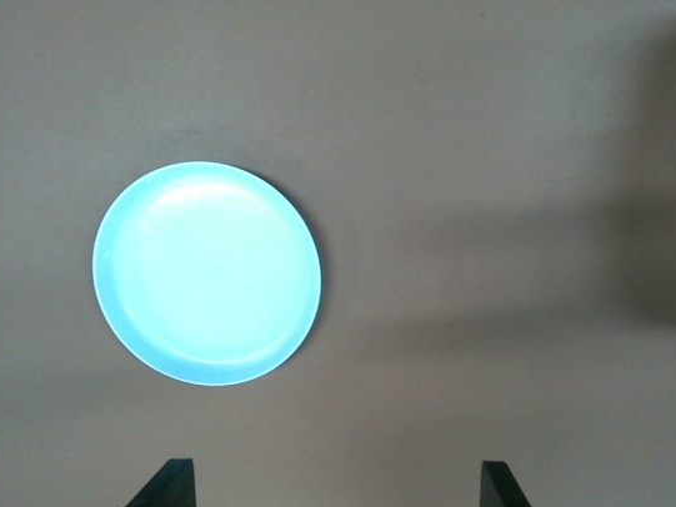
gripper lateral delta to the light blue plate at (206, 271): Left: 12.6 centimeters
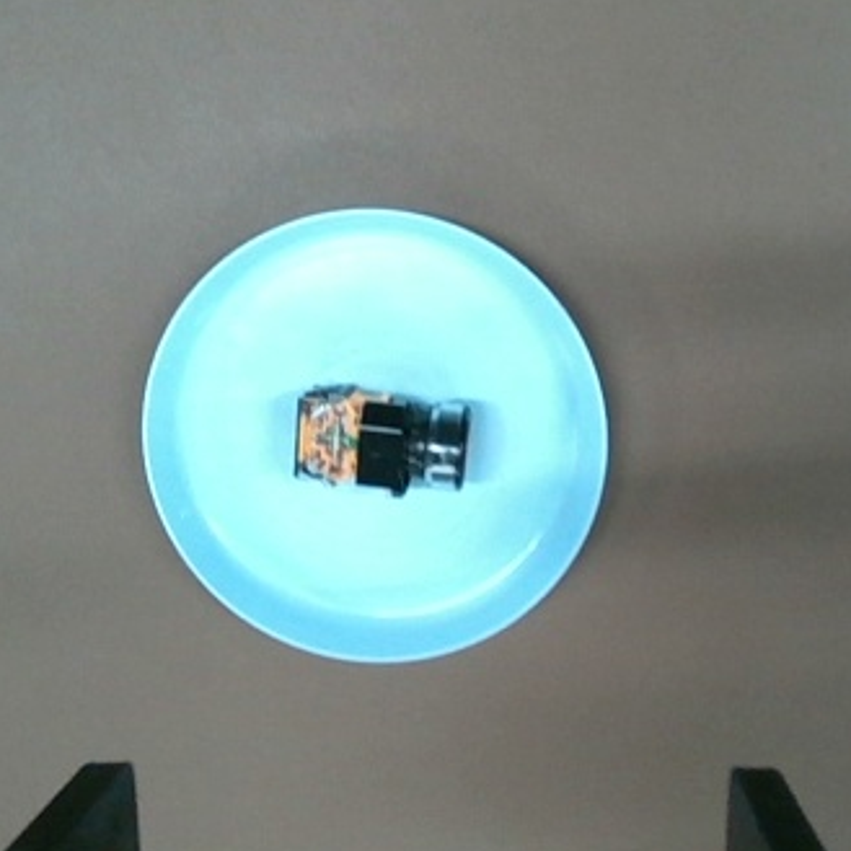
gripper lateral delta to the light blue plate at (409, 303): Left: 2.4 centimeters
